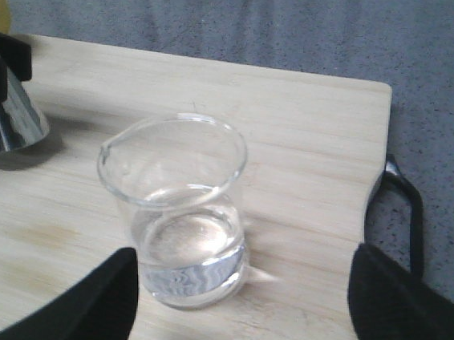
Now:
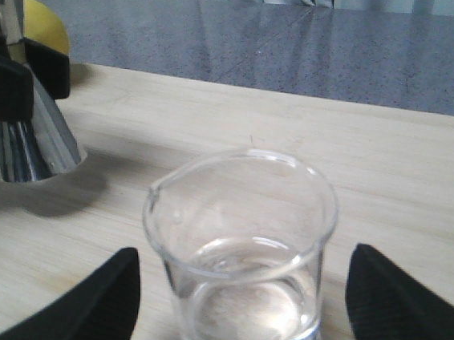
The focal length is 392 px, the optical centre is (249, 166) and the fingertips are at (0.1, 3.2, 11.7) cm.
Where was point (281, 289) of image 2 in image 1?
[215, 223]
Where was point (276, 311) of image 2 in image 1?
[210, 238]
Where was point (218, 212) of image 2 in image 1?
[159, 168]
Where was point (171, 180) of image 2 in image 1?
[118, 139]
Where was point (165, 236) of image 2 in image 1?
[117, 184]
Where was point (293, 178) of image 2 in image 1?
[214, 134]
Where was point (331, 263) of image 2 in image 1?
[259, 205]
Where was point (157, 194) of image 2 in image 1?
[107, 151]
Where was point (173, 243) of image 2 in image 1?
[124, 189]
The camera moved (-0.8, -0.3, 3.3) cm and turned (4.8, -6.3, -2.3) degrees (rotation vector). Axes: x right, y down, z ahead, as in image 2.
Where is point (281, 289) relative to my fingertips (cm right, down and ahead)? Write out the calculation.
Same point in image 1: (215, 223)
Lens distortion: small
Without the rotation = (215, 223) rotated by (-4.8, 6.3, 2.3) degrees = (255, 256)
Parallax in y = 256 - 289 = -33 px
Pixels from centre = 256 - 166 = 90 px
Depth = (focal length · move down - pixels from centre · move ahead) / parallax = (392 · (-0.3) - 90 · 3.3) / (-33) = (-117.6 - 297) / (-33) = -414.6 / (-33) = 12.6 cm
Right of the camera = (x - centre x) · depth / focal length = (281 - 249) · 12.6 / 392 = 1.0 cm
Down from the camera = (y - centre y) · depth / focal length = (289 - 166) · 12.6 / 392 = 4.0 cm
Offset = (right, down, depth) - fingertips = (1.0, 4.0, 12.6) - (0.1, 3.2, 11.7) = (0.9, 0.8, 0.9) cm
If I closed now, would that point be between the fingertips? maybe
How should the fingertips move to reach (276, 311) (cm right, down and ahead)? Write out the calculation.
Same point in image 1: (210, 238)
Lens distortion: small
Without the rotation = (210, 238) rotated by (-4.8, 6.3, 2.3) degrees = (249, 271)
Parallax in y = 271 - 311 = -40 px
Pixels from centre = 271 - 166 = 105 px
Depth = (focal length · move down - pixels from centre · move ahead) / parallax = (392 · (-0.3) - 105 · 3.3) / (-40) = (-117.6 - 346.5) / (-40) = -464.1 / (-40) = 11.6 cm
Right of the camera = (x - centre x) · depth / focal length = (276 - 249) · 11.6 / 392 = 0.8 cm
Down from the camera = (y - centre y) · depth / focal length = (311 - 166) · 11.6 / 392 = 4.3 cm
Offset = (right, down, depth) - fingertips = (0.8, 4.3, 11.6) - (0.1, 3.2, 11.7) = (0.7, 1.1, -0.1) cm
If I closed now, would that point be between the fingertips? yes
